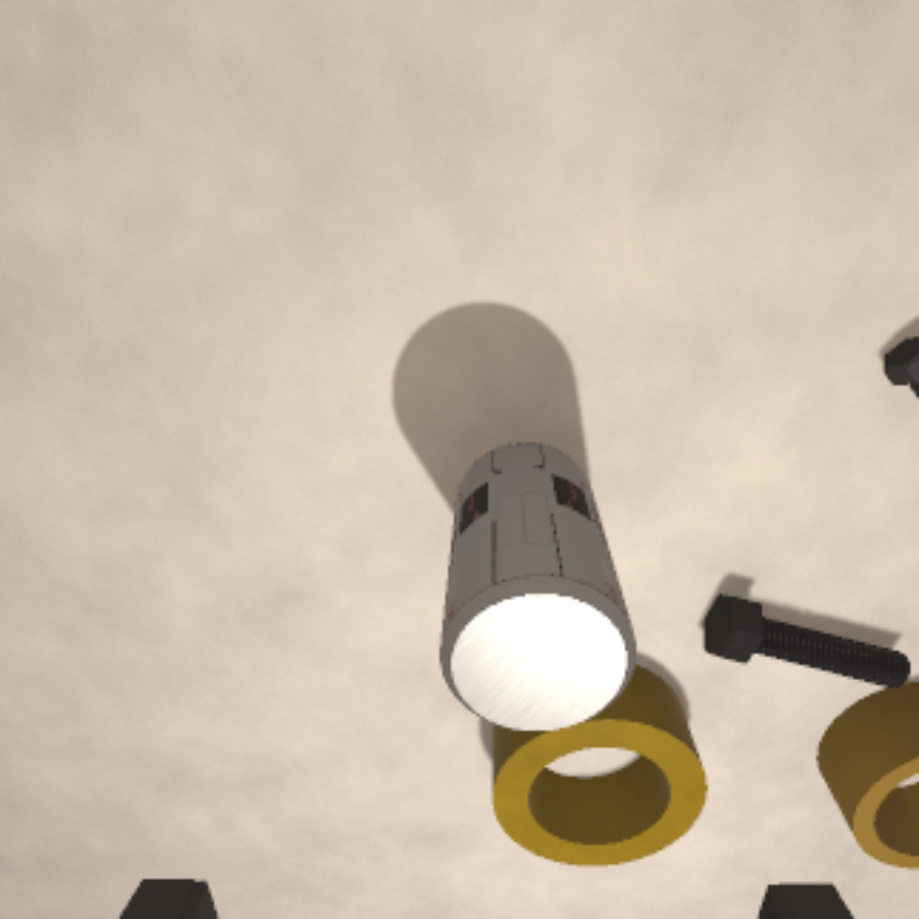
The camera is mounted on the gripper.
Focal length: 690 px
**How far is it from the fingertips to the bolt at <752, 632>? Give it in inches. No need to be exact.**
11 inches

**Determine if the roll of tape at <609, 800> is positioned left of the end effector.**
No

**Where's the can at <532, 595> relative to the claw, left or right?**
Right

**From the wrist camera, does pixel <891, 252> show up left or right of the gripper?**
Right

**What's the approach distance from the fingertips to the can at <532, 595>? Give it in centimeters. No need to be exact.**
12 centimeters

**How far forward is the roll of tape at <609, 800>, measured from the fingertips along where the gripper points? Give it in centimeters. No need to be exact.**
22 centimeters

